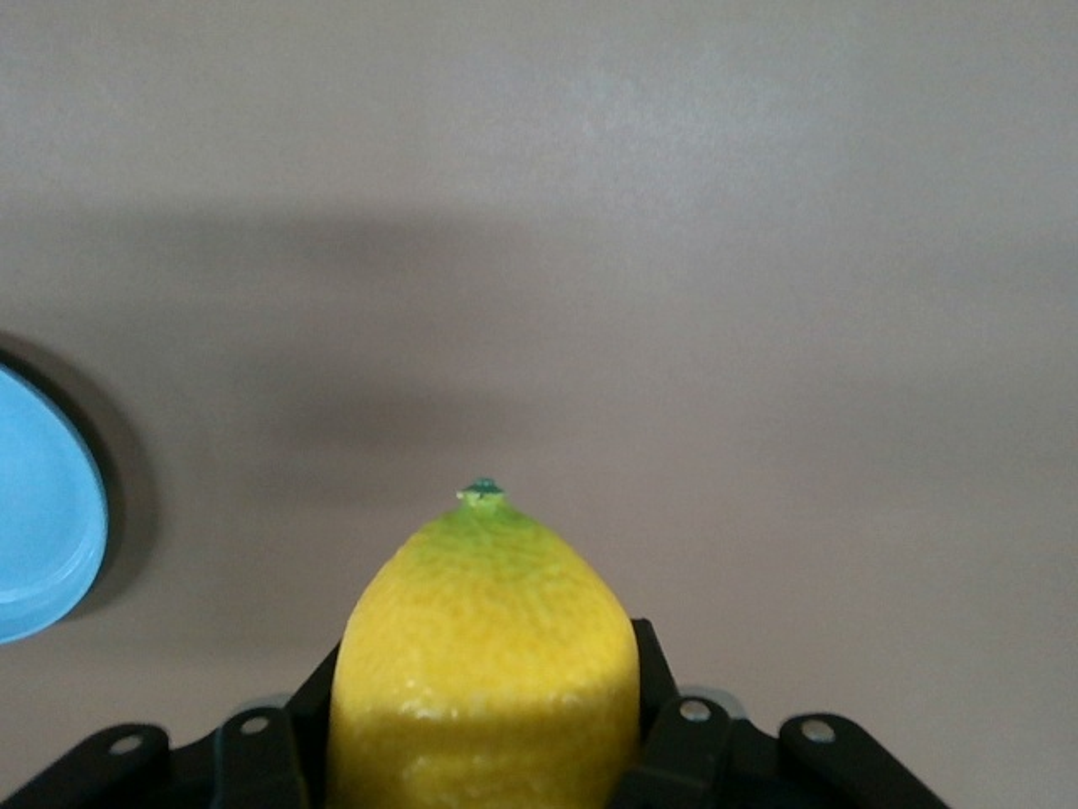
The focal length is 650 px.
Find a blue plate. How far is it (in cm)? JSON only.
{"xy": [54, 506], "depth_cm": 38.2}
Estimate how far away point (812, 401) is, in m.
0.39
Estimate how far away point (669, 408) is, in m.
0.39
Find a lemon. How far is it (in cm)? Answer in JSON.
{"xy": [489, 673], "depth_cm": 10.2}
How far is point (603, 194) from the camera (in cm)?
35.1
